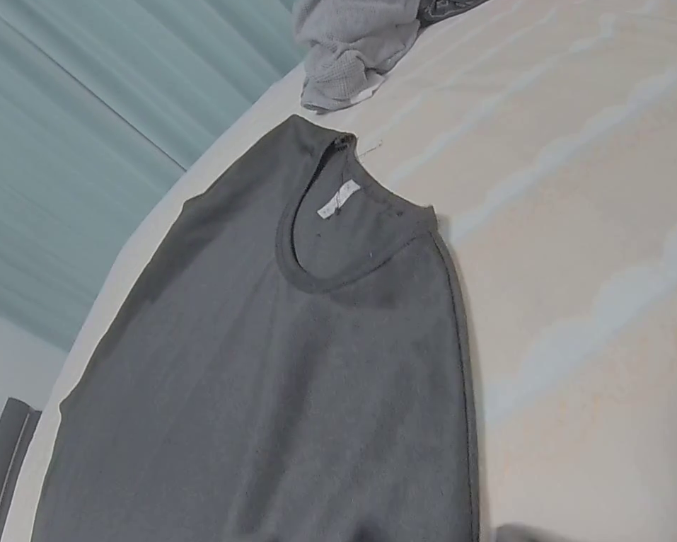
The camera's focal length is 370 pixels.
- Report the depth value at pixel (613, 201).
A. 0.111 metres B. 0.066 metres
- A
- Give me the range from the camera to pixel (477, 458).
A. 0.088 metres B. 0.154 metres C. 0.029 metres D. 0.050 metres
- A
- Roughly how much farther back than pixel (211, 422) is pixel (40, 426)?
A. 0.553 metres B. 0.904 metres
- A
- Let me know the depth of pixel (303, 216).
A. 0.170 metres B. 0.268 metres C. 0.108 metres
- B
